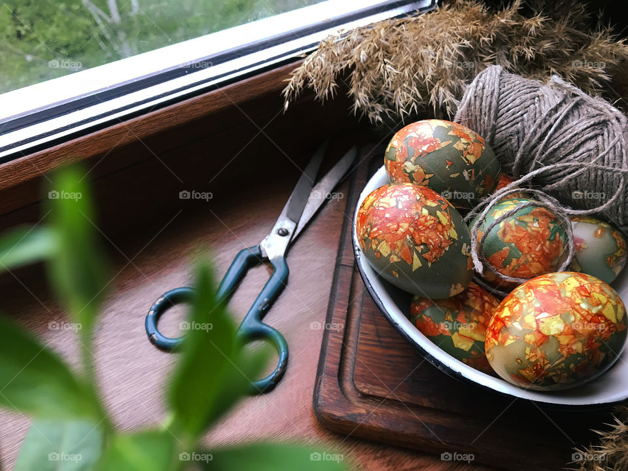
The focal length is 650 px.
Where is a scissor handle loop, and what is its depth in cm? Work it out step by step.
Position in the image: (266, 330)
Endpoints: (263, 392), (271, 260)
Size in the image = sqrt((271 - 263)^2 + (392 - 260)^2) = 132 px
Actual size ≈ 7.5 cm
Distance = focal length * actual size / size in the image = 650 * 7.5 / 132 = 36.9 cm
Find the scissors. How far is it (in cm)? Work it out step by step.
Position in the image: (258, 255)
Endpoints: (172, 349), (352, 147)
Size in the image = sqrt((352 - 172)^2 + (349 - 147)^2) = 271 px
Actual size ≈ 16.5 cm
Distance = focal length * actual size / size in the image = 650 * 16.5 / 271 = 39.6 cm
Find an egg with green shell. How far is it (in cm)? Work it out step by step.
Position in the image: (443, 161)
Endpoints: (389, 142), (496, 178)
Size in the image = sqrt((496 - 389)^2 + (178 - 142)^2) = 113 px
Actual size ≈ 6.3 cm
Distance = focal length * actual size / size in the image = 650 * 6.3 / 113 = 36.2 cm
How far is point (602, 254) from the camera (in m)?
0.345
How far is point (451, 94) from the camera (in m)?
0.406
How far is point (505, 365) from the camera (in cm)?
30.5
